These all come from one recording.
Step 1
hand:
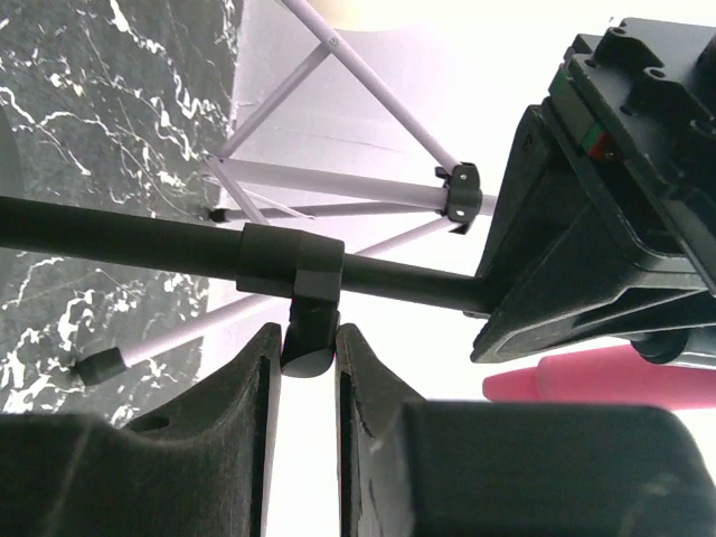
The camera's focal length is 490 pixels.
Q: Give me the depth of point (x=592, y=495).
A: 0.031m
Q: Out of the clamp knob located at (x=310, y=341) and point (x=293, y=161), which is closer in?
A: the clamp knob located at (x=310, y=341)
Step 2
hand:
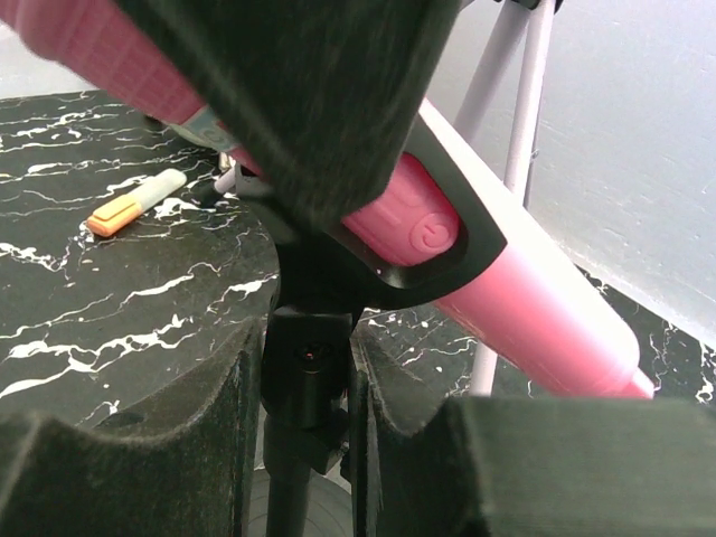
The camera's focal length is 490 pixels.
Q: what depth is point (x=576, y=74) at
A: 0.547m
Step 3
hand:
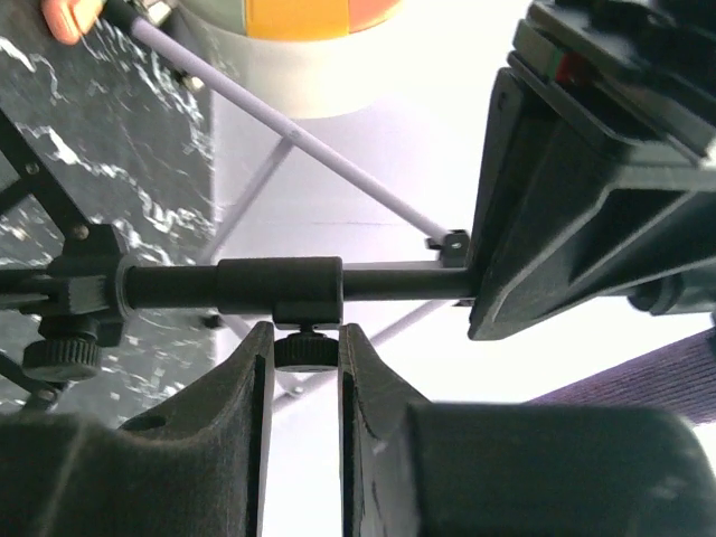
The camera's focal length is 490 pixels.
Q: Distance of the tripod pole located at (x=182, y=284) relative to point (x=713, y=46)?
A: 0.140m
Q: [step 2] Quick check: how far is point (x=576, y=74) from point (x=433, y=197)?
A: 0.545m
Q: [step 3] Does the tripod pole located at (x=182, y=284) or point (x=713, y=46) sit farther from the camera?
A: the tripod pole located at (x=182, y=284)
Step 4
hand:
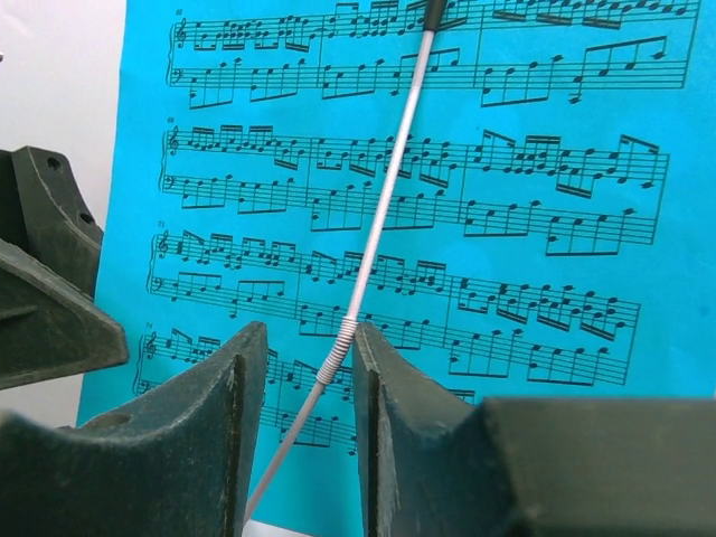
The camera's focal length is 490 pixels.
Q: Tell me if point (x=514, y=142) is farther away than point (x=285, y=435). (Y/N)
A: N
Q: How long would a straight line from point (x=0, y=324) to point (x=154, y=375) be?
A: 0.055m
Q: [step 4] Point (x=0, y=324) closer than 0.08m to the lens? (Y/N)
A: N
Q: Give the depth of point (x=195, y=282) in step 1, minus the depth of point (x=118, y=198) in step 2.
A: 0.158m
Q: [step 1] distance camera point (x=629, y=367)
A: 0.240m
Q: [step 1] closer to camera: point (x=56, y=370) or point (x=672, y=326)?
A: point (x=672, y=326)
